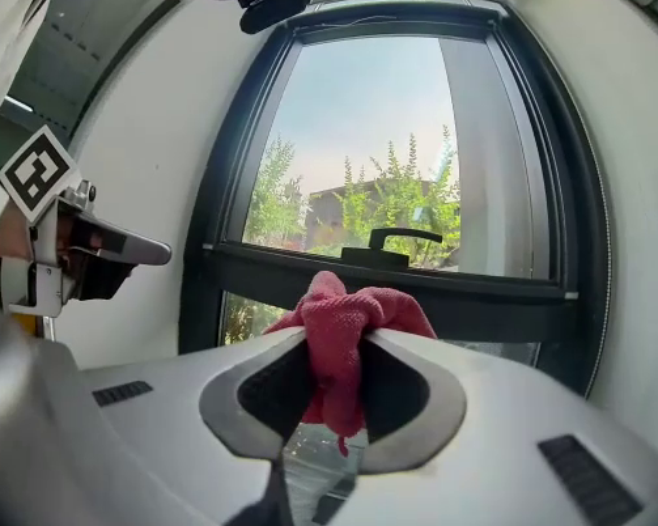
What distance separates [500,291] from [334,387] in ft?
0.95

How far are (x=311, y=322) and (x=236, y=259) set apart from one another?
13.36 inches

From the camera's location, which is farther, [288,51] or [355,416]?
[288,51]

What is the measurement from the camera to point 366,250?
0.34 m

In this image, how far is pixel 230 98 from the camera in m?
0.36

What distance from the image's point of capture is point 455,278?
266 millimetres

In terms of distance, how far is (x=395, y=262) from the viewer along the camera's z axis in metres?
0.32

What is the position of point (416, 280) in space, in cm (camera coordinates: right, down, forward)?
(12.8, 2.8, 27.6)

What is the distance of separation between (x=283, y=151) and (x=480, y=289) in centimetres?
53.7

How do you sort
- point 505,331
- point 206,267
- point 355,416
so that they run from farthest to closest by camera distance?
point 206,267
point 505,331
point 355,416

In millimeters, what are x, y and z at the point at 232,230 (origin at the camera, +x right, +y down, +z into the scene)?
(-226, -70, 430)

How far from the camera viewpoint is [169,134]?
0.26 metres

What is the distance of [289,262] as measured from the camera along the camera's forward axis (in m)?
0.33

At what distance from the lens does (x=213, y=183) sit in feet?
1.26

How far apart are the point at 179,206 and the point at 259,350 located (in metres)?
0.39

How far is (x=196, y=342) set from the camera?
412 millimetres

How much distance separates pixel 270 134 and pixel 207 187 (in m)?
0.25

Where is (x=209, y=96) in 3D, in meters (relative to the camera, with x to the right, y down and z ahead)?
(-0.269, -0.353, 0.303)

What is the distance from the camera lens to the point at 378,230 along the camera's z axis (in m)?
0.34

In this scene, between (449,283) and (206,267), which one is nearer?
(449,283)

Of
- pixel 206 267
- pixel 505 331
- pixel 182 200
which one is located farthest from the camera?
pixel 206 267

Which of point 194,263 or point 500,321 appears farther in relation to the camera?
point 194,263

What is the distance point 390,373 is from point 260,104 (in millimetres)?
596
